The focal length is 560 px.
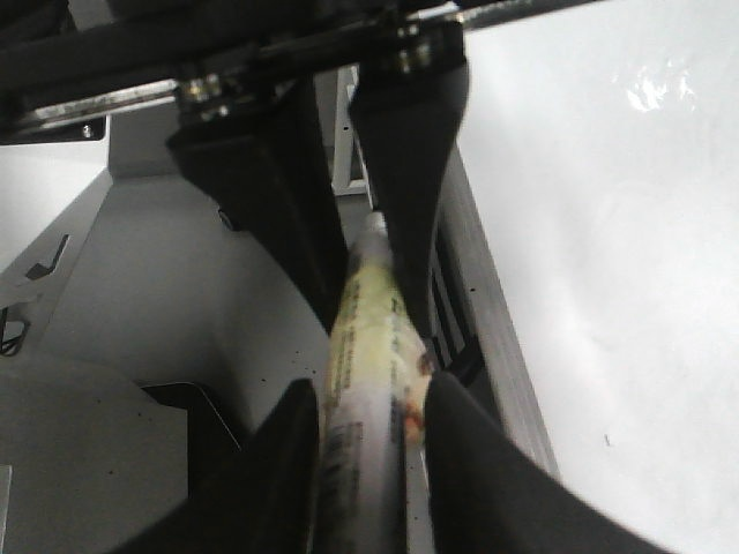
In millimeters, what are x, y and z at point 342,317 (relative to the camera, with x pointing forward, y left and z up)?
(131, 7, -12)

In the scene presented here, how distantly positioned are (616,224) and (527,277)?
1.95 inches

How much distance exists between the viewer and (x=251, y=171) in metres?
0.114

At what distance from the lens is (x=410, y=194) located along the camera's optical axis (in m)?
0.118

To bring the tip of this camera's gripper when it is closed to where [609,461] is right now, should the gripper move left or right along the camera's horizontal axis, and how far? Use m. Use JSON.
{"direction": "right", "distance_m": 0.099}

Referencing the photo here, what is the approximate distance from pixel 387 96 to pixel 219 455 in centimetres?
89.1

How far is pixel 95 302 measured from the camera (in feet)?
3.795

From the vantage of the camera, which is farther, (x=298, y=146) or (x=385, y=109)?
(x=298, y=146)

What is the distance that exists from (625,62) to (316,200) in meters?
0.206

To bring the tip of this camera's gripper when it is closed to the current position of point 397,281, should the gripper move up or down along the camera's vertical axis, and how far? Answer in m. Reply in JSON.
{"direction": "up", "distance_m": 0.028}

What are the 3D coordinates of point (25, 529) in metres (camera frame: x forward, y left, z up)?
(0.492, 0.301, -0.229)

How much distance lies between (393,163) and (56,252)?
17.63 inches

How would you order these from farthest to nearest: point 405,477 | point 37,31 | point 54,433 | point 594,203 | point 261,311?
point 261,311, point 54,433, point 594,203, point 37,31, point 405,477

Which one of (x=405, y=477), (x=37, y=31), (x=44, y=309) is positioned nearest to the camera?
(x=405, y=477)

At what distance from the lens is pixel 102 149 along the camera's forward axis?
44.1 centimetres

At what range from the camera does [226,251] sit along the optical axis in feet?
4.022

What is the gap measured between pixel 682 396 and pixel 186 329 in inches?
41.18

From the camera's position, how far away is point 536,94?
30.6 centimetres

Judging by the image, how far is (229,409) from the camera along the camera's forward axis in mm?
1046

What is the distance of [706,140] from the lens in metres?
0.239

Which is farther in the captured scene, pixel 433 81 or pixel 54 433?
pixel 54 433

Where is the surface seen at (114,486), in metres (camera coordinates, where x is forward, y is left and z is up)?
(0.639, 0.290, -0.248)

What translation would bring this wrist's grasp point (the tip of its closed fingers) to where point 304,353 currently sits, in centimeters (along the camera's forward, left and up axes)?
(101.9, 14.1, -14.7)

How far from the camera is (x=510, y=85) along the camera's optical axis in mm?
320

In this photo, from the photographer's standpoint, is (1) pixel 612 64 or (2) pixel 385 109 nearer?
(2) pixel 385 109

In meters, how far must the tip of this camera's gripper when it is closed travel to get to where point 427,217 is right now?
0.044

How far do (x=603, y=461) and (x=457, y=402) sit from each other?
0.577 ft
